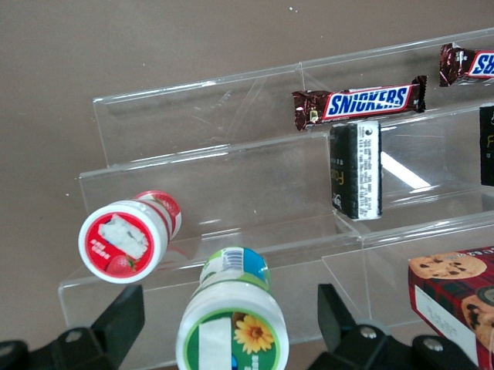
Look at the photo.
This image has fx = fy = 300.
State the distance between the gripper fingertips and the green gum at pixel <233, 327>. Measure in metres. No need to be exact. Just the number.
0.02
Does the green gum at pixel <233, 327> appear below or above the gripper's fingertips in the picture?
below
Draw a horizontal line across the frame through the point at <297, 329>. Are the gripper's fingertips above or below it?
above
